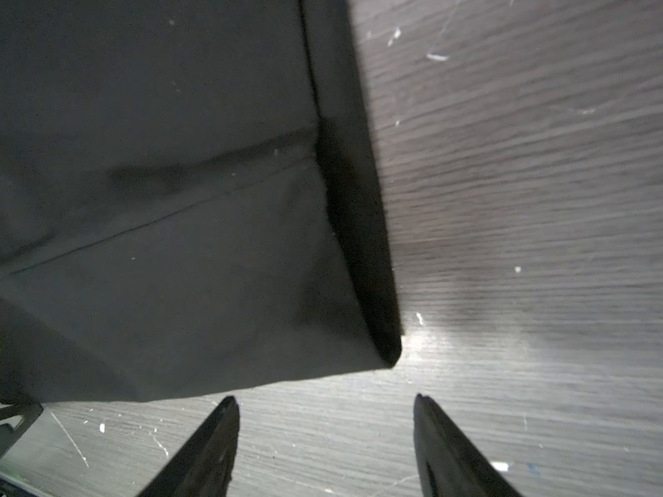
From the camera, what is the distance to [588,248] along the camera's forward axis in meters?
0.098

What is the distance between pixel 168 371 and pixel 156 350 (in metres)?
0.017

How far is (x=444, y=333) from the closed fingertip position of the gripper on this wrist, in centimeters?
6.1

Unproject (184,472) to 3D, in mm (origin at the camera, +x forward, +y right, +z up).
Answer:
(62, -34, -48)

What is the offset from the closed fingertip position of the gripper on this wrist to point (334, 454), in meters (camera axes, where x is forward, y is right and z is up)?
(0.066, 0.004, -0.060)

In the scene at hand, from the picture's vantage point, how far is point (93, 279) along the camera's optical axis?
152 mm

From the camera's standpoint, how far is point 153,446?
0.746 feet

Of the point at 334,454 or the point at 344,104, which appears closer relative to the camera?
the point at 344,104

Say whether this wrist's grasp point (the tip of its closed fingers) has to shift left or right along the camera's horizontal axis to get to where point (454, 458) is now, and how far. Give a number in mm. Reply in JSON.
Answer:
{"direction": "right", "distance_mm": 31}

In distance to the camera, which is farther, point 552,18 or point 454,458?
point 552,18

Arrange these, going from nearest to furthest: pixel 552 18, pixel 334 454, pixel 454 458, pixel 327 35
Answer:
pixel 454 458 < pixel 552 18 < pixel 327 35 < pixel 334 454

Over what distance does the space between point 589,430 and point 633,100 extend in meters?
0.113

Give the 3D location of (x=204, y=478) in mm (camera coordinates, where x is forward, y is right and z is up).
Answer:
(67, -31, -53)

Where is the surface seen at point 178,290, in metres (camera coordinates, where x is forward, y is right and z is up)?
(0.142, -0.078, -0.020)

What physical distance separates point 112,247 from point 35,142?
7.4 cm

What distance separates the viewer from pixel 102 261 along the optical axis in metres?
0.145

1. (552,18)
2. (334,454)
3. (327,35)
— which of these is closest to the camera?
(552,18)

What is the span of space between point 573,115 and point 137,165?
0.583 ft

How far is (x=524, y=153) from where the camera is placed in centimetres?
9.9

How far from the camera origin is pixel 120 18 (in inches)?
4.84

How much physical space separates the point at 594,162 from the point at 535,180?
0.055 ft

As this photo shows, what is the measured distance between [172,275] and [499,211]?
0.149 metres

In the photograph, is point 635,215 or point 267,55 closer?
point 635,215

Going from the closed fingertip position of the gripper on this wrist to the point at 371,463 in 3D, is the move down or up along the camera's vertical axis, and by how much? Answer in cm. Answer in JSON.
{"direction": "down", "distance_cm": 5.9}

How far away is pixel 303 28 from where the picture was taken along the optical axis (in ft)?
0.374

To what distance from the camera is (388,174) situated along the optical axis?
0.117 meters

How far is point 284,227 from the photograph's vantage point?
122mm
